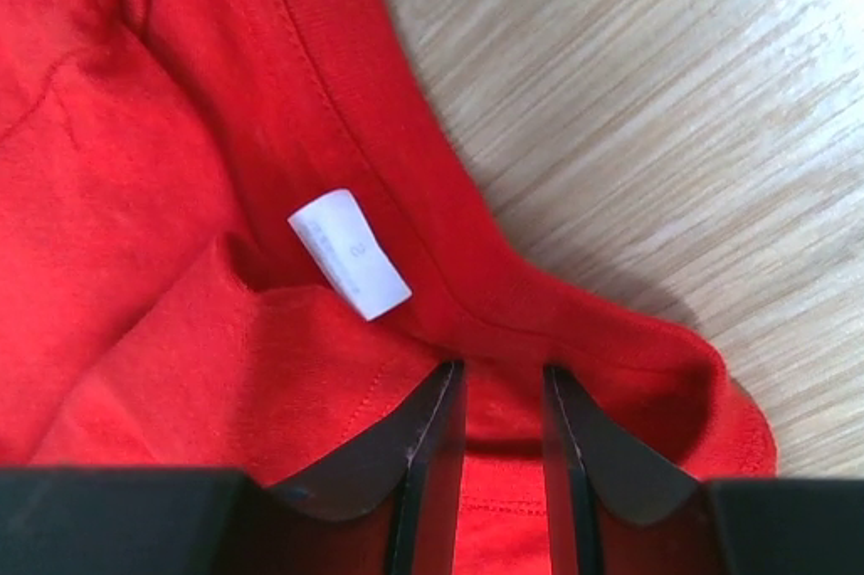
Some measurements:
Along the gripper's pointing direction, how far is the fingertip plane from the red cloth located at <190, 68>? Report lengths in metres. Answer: About 0.035 metres.
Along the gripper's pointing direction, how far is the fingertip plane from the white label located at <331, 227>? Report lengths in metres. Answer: About 0.012 metres.
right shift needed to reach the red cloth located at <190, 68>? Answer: No.
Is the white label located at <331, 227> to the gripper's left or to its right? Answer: Left.
